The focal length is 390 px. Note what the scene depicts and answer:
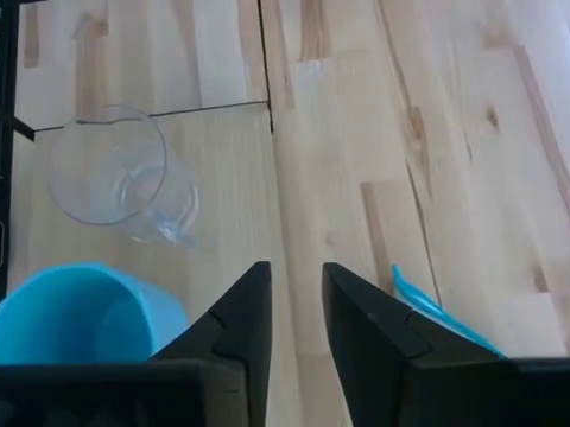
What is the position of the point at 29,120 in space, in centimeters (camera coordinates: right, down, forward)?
(-25.3, -9.2, 36.9)

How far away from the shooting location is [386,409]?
0.228 feet

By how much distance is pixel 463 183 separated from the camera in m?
0.341

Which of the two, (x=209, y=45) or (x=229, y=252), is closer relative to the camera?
(x=229, y=252)

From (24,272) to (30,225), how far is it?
1.56 inches

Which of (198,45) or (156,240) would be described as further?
(198,45)

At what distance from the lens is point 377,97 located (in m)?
0.363

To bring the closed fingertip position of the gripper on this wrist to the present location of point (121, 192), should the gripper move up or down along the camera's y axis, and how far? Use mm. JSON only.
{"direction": "up", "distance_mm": 35}

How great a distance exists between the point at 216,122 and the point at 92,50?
0.186m

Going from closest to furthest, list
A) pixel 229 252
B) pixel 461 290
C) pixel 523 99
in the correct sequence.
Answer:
pixel 229 252, pixel 461 290, pixel 523 99

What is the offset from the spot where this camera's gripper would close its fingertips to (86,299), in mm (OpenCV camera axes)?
(-130, 35, 126)

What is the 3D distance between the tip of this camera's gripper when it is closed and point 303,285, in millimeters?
219

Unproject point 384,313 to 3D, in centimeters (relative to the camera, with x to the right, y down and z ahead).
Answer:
(1.9, 2.0, 7.7)

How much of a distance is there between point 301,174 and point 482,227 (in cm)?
16.0

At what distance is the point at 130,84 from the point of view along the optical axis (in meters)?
0.375

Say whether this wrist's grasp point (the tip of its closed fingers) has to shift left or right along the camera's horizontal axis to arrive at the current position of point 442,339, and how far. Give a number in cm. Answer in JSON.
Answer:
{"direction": "right", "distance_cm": 2.1}

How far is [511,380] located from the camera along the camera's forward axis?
0.041 metres

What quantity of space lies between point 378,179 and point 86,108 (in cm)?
28.7

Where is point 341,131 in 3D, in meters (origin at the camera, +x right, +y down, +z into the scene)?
(0.051, -0.075, 0.356)

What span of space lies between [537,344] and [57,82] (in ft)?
1.611

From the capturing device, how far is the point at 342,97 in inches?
14.35

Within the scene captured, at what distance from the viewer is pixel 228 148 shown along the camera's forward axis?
30.6 cm

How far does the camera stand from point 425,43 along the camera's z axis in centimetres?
37.5

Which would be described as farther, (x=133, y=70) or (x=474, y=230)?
(x=133, y=70)

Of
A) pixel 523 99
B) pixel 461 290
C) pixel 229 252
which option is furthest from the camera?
pixel 523 99

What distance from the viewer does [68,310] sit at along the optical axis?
23.0 cm

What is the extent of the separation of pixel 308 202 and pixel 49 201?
0.701 ft
